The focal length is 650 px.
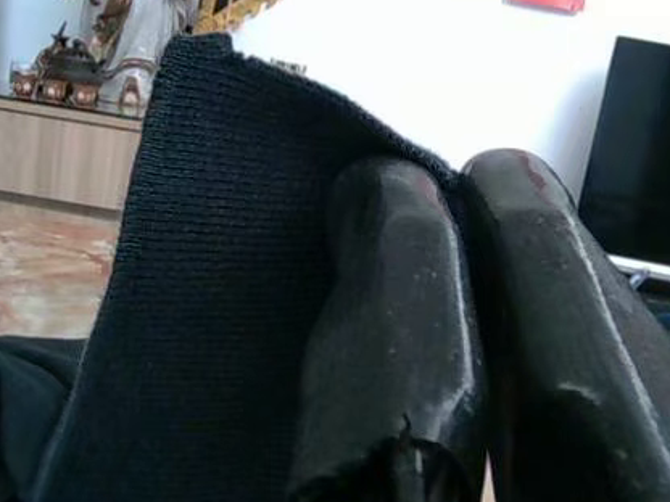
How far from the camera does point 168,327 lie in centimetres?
9.7

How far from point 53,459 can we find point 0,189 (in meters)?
1.183

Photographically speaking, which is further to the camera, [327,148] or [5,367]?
[5,367]

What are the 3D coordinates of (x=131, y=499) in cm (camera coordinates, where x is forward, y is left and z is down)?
(9.7, 3.0, 3.6)

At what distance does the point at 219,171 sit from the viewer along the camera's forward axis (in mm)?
98

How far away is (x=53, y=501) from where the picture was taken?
9.5 cm

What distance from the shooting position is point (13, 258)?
0.757 meters

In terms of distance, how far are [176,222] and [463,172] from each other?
0.144 feet

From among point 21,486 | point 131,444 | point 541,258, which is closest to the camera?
point 541,258

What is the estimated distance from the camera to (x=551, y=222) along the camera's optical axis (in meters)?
0.073

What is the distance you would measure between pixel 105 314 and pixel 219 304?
17mm

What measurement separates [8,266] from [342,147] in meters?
0.728

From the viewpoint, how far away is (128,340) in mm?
97

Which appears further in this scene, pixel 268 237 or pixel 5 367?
pixel 5 367

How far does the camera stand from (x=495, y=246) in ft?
0.242

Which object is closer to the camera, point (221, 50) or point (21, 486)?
point (221, 50)

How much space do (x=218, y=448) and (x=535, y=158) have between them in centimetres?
6.5

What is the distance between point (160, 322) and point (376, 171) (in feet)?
0.128

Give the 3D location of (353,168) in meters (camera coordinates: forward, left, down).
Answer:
(0.095, -0.003, -0.012)

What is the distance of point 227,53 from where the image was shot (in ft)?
0.322

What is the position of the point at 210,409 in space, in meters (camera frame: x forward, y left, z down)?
(0.098, 0.018, 0.023)

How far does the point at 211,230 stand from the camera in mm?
97

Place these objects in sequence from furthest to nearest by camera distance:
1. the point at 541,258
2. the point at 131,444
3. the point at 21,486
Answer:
the point at 21,486
the point at 131,444
the point at 541,258
